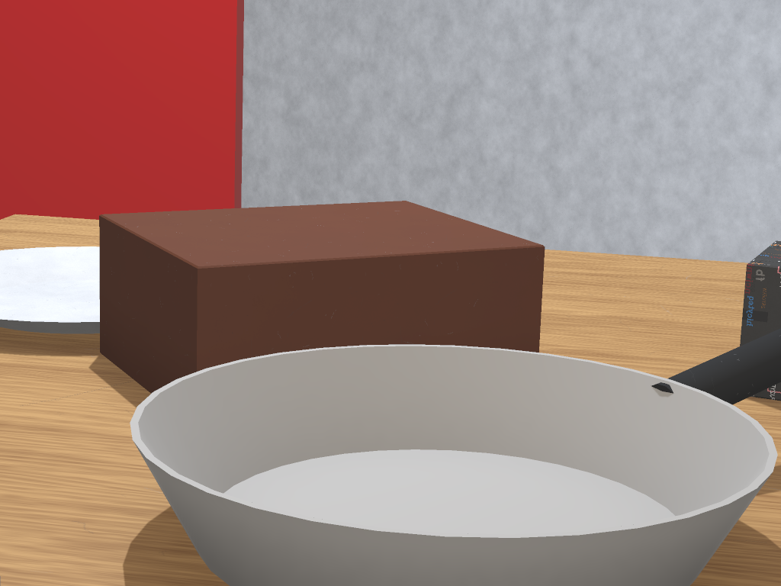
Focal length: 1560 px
Can you tell me which is farther away, the box at <306, 284> or the point at <200, 86>?
The point at <200, 86>.
Can you tell me whether the pan at <458, 465> or the point at <666, 74> is closer to the camera?
The pan at <458, 465>.
Checking: how far is the point at <596, 394> from my camera right now?
67.7 centimeters.
depth from camera for the point at <144, 378>
78.0 centimeters.
Of the two, the point at <522, 420> and the point at <488, 239>, which one is farther back?
The point at <488, 239>.
Work out how far the point at <622, 83> is from the camera's viewpoint.
389.3 centimeters.
